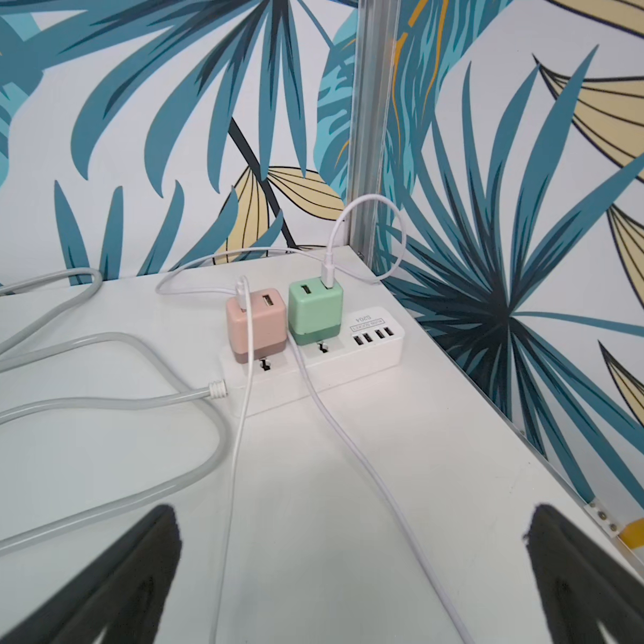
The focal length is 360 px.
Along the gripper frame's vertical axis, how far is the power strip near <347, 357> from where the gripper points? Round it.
The up/down offset of the power strip near <347, 357> from the tool axis, in the tool frame, is 0.08 m down.
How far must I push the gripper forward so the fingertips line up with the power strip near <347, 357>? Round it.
Only counting the approach direction, the power strip near <347, 357> is forward of the fingertip plane by 0.20 m.
